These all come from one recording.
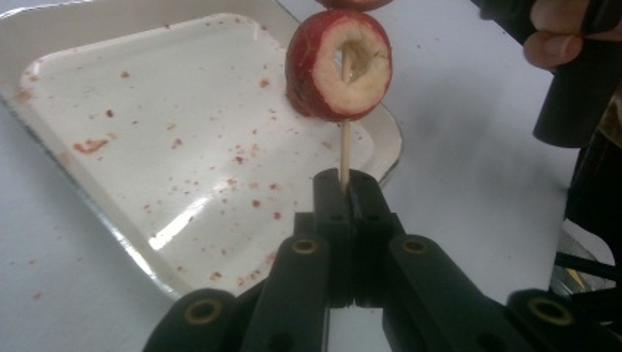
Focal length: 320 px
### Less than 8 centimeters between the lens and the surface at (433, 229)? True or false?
false

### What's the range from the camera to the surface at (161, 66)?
It's roughly 15.9 centimeters from the lens.

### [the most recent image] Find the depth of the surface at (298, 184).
15.8 centimeters, roughly.

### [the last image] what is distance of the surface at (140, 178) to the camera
Roughly 12.8 centimeters.

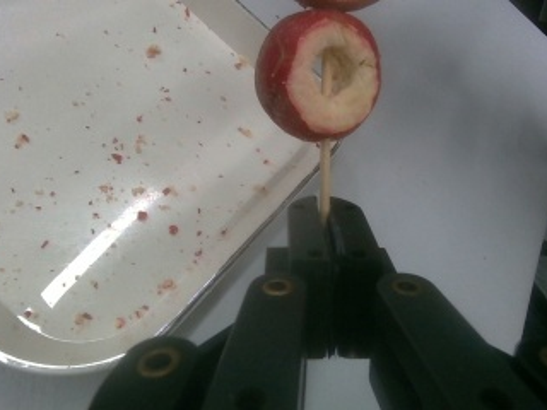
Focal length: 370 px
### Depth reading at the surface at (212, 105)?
Close to 15.7 centimeters.

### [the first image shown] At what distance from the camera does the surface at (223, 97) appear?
It's 16.5 centimeters away.

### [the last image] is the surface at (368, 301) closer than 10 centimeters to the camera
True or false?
true

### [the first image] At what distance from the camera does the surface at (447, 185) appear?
20.9 centimeters, roughly.

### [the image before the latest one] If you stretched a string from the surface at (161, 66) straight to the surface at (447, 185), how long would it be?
18.3 centimeters

